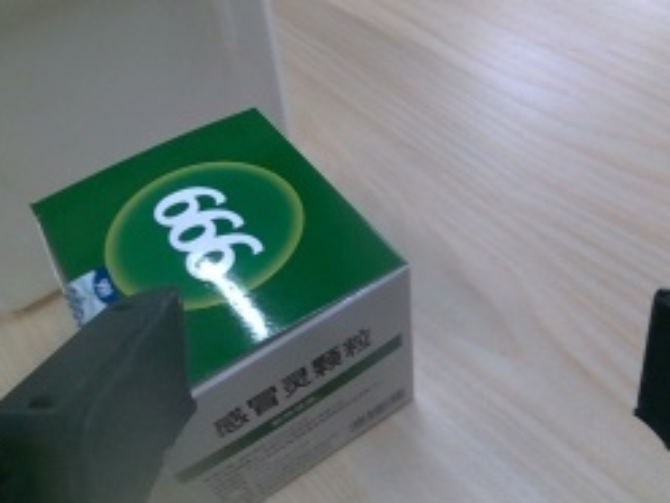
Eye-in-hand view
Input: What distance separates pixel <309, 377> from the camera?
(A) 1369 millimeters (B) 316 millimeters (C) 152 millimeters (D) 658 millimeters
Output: C
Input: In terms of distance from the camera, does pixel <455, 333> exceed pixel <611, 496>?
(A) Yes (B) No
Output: A
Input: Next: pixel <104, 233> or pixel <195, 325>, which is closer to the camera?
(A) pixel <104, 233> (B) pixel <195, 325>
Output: B
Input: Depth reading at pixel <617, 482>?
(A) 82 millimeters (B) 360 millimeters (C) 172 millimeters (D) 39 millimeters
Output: C
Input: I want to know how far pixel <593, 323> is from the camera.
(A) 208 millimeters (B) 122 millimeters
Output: A
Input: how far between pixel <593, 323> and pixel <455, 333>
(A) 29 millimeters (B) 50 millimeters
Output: B
